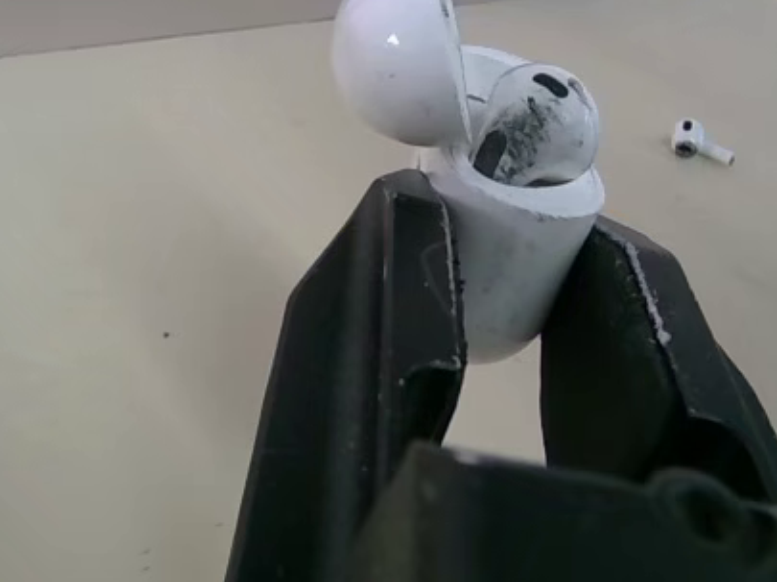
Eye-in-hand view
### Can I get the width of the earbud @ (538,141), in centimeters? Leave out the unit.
1.2

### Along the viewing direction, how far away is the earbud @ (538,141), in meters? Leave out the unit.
0.080

